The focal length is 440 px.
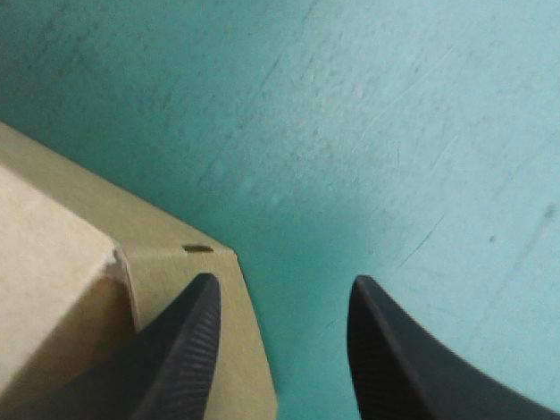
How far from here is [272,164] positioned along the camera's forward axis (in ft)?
0.921

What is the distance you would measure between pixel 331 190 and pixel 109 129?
0.151 m

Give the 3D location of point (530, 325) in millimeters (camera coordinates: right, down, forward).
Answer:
(149, 69, 269)

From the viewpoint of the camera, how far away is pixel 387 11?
27.0 centimetres

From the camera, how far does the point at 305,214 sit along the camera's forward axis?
28.0 centimetres

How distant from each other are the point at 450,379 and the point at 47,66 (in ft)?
1.018

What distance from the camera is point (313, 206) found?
27.9 centimetres

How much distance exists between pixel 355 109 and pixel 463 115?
6.5 centimetres

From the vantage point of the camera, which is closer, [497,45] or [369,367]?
[369,367]

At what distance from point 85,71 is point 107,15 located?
0.040 m

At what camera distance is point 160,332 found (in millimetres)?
88

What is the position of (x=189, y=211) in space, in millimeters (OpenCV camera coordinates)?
(-59, 1, 287)

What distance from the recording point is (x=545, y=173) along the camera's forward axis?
264 mm

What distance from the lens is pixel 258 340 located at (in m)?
0.274

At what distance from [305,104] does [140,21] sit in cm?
12.2

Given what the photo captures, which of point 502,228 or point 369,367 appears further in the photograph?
point 502,228

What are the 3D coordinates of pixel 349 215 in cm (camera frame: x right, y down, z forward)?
(4.4, 0.4, 27.7)

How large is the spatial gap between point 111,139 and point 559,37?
0.934 ft

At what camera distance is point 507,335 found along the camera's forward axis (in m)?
0.270

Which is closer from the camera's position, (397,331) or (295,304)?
(397,331)

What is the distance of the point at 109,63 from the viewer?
0.947 ft
